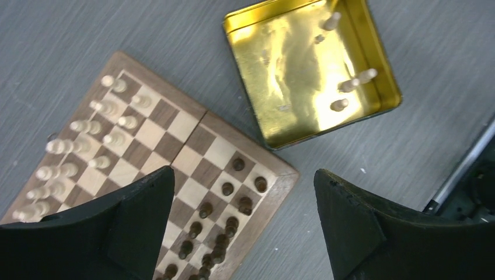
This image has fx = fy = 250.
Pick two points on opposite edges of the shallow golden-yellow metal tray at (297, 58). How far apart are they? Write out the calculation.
True size ≈ 17.1 cm
Edge pixels: (244, 84), (378, 37)
Apparent size = √((378 − 244)² + (84 − 37)²) = 142 px
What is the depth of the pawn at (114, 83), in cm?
28.8
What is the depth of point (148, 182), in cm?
11.1
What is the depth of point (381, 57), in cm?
29.3
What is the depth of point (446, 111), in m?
0.339
